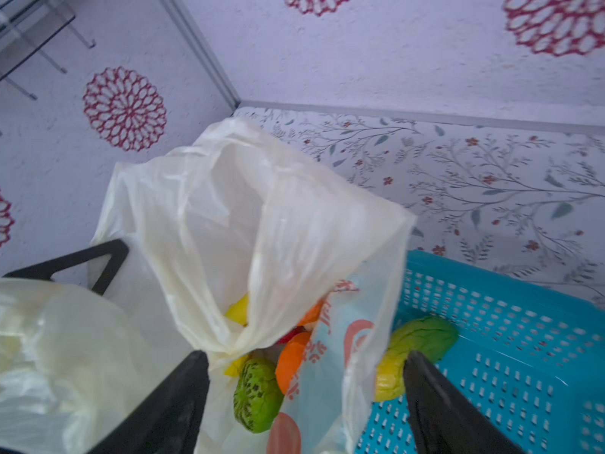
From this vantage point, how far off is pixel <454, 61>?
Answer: Around 16.3 inches.
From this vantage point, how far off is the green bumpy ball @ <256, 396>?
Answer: Around 11.5 inches.
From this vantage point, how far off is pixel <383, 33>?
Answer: Around 17.0 inches.
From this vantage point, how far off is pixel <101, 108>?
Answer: Around 21.6 inches.
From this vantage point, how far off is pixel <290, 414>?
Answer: Around 9.0 inches.
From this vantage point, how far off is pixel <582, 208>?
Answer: Around 12.5 inches.
